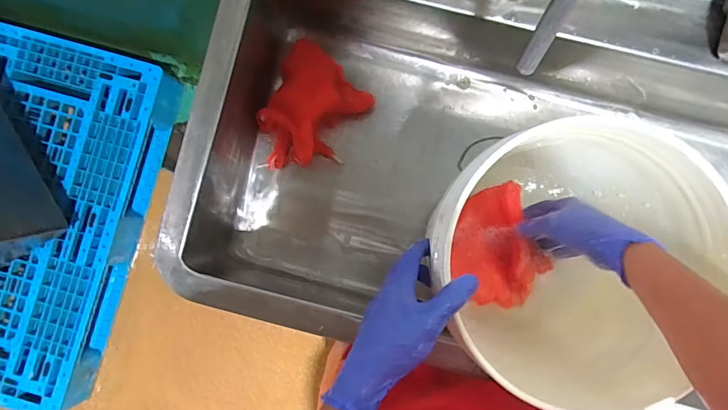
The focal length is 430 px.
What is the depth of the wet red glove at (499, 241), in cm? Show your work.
Opposite edges: (507, 181), (507, 307)
Physical size ≈ 18.3 cm
Apparent size = 307 − 181 = 126 px
Depth = focal length × physical size ÷ apparent size = 430 × 18.3 ÷ 126 = 62.5 cm
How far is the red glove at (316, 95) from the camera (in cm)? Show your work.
Opposite edges: (339, 64), (270, 169)
Physical size ≈ 20.6 cm
Apparent size = √((339 − 270)² + (169 − 64)²) = 126 px
Depth = focal length × physical size ÷ apparent size = 430 × 20.6 ÷ 126 = 70.3 cm
